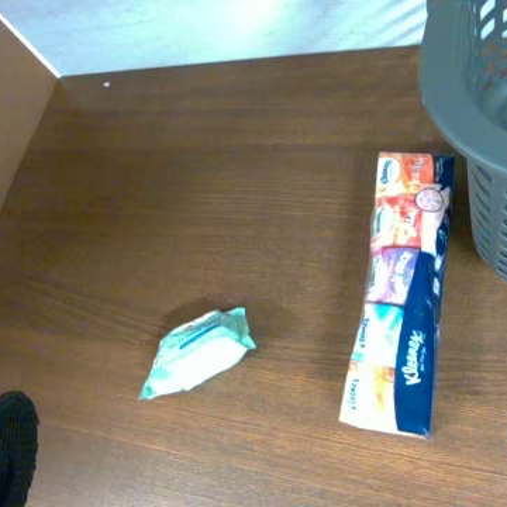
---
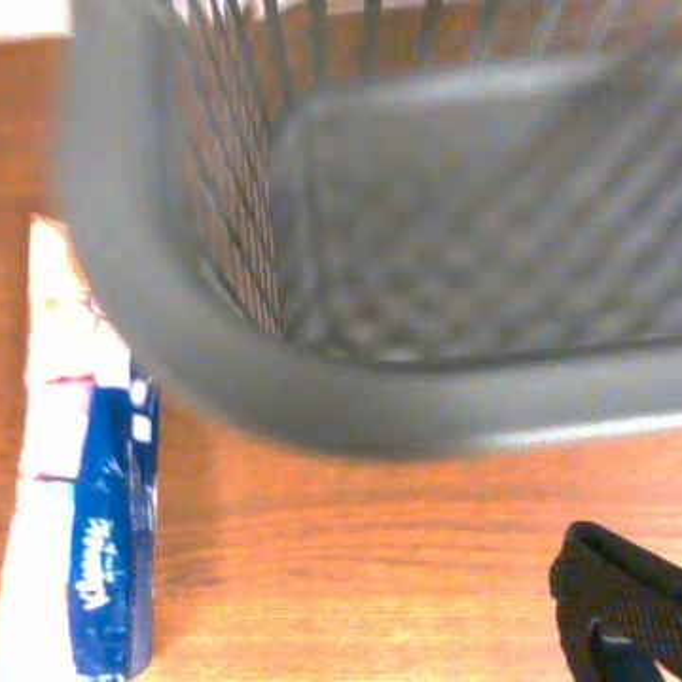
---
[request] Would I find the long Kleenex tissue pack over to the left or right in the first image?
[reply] right
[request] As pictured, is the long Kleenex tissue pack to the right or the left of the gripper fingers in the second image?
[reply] left
